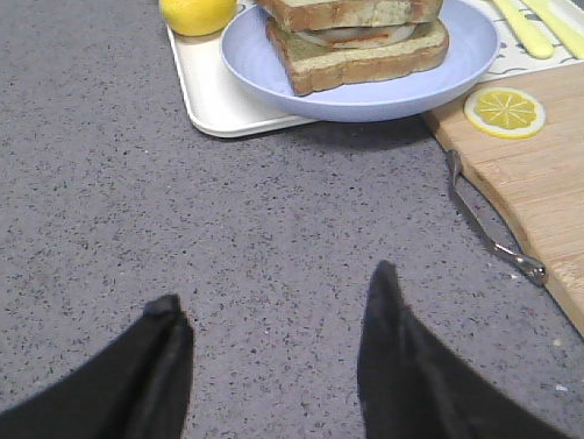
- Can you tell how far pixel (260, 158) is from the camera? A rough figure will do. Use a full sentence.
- From the viewpoint of this photo, pixel (260, 158) is 0.43 m away.
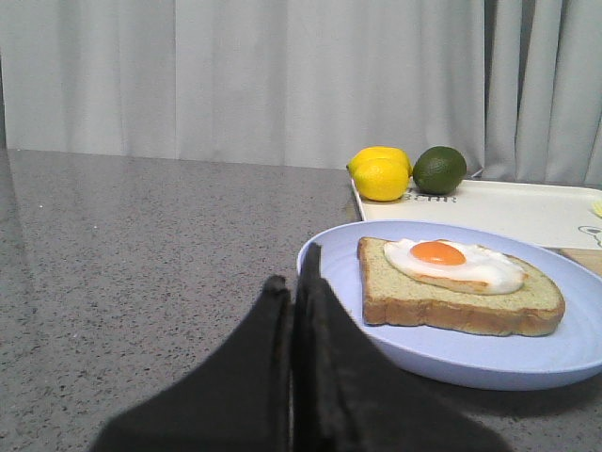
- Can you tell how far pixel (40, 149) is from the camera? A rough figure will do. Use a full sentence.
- From the viewpoint of this photo, pixel (40, 149) is 0.80 m away.
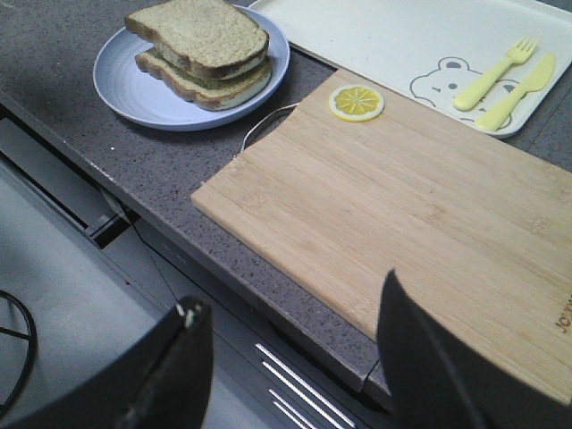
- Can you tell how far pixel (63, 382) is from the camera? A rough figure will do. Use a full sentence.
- From the viewpoint of this photo, pixel (63, 382) is 1.11 m away.
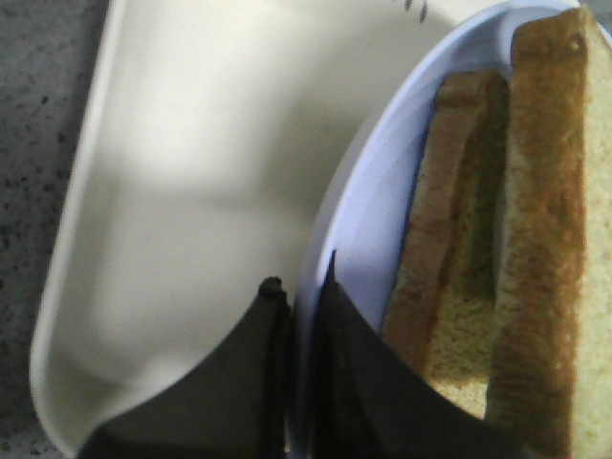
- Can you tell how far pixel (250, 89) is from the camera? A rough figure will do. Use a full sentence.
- From the viewpoint of this photo, pixel (250, 89) is 0.17 m away.
